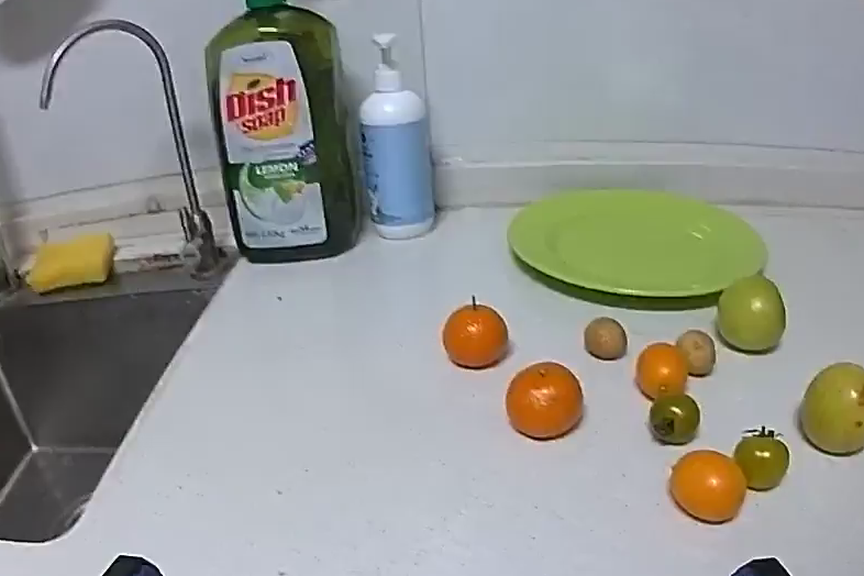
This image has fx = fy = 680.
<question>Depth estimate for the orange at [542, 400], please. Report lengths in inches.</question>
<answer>Roughly 13.8in.</answer>
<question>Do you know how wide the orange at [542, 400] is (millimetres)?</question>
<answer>It's about 41mm across.</answer>
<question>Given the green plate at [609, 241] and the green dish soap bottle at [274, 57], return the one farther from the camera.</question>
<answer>I'd go with the green plate.</answer>
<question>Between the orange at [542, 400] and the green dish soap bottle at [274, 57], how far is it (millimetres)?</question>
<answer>Roughly 349mm in a straight line.</answer>
